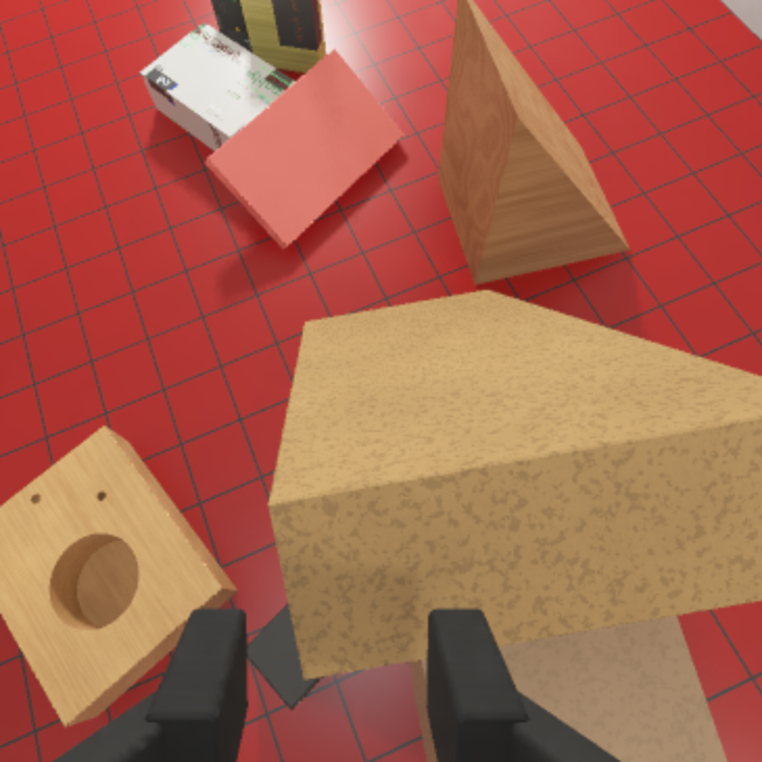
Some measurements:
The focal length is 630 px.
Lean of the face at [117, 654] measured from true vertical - 90°
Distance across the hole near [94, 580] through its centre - 44 mm
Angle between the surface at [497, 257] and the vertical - 0°
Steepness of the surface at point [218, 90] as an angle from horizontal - 0°
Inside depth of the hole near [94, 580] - 30 mm
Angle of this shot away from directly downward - 20°
